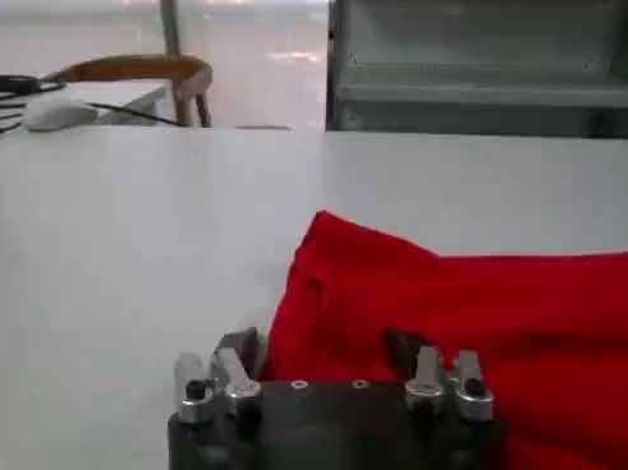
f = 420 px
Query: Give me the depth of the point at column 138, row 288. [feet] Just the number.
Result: 1
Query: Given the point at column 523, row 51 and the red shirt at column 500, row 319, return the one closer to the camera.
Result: red shirt at column 500, row 319
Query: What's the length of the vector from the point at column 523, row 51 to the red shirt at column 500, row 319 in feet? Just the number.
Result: 5
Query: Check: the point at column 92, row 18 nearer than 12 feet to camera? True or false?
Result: True.
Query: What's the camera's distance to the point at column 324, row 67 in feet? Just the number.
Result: 6
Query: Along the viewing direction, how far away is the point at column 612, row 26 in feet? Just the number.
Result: 5
